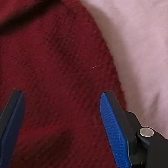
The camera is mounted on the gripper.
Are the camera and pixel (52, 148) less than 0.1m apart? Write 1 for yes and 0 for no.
0

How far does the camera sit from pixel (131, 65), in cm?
20.3cm.

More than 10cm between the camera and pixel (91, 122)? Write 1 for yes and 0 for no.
1

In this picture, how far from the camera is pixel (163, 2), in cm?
20.8cm.

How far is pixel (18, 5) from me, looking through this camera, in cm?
24.1cm.

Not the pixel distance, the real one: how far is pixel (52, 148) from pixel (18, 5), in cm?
19.2cm.

